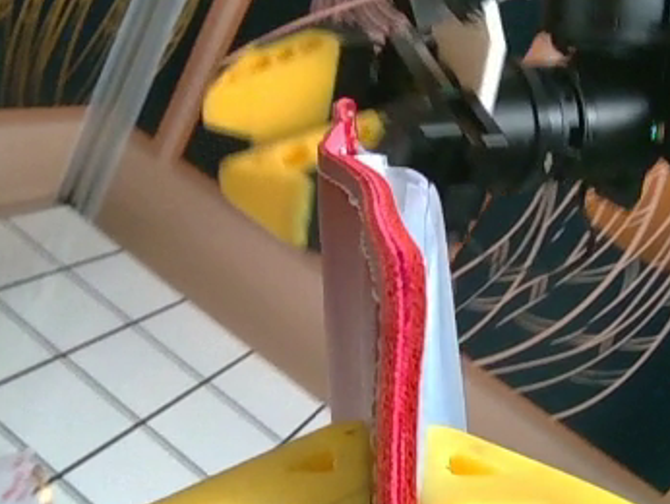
pixel [628, 156] distance from lens = 0.34 m.
farther from lens, pixel [508, 334] or pixel [432, 88] = Pixel [508, 334].
pixel [208, 359] depth from viewpoint = 0.82 m.
pixel [523, 252] camera distance = 0.79 m.
pixel [43, 439] camera distance = 0.64 m.
